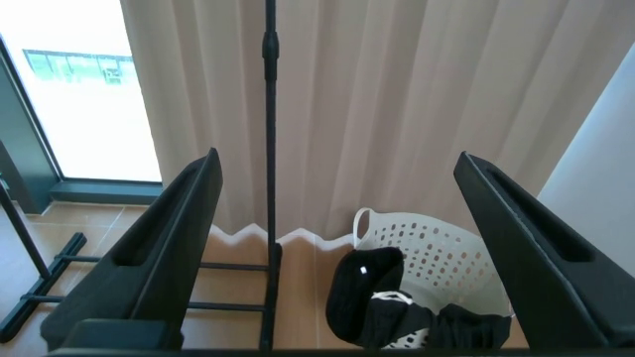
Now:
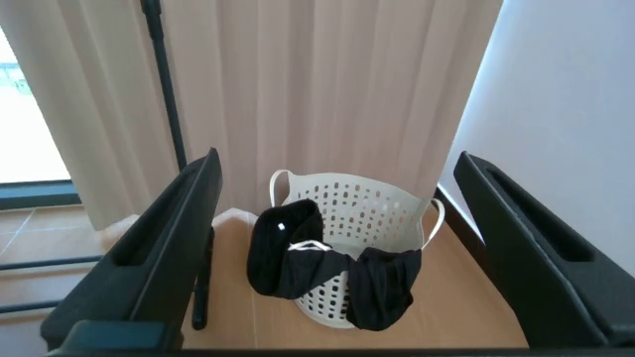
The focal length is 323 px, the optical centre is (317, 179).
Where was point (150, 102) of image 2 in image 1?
[242, 125]
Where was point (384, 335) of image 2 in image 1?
out of view
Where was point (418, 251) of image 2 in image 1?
[507, 318]
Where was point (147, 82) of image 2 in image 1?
[242, 107]
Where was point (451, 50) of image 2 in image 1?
[555, 96]
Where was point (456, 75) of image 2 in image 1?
[556, 123]
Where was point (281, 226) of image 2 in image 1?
[363, 269]
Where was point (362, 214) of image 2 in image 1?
[436, 257]
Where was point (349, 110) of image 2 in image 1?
[434, 149]
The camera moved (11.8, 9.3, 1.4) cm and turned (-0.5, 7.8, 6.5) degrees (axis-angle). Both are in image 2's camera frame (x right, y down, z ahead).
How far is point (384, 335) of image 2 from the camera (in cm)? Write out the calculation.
In image 1: out of view, so can't triangulate
Depth ≈ 95.1 cm
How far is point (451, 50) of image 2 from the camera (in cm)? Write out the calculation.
In image 1: (555, 96)
Lens distortion: small
Corrected for the turn = (555, 96) rotated by (0.5, -7.8, -6.5) degrees = (484, 78)
Parallax in x = 484 − 451 = 33 px
Pixels from centre = 484 − 317 = 167 px
Depth = (focal length × move right − pixels from centre × move ahead) / parallax = (323 × 11.8 − 167 × 1.4) / 33 = (3811.4 − 233.8) / 33 = 3577.6 / 33 = 108.4 cm
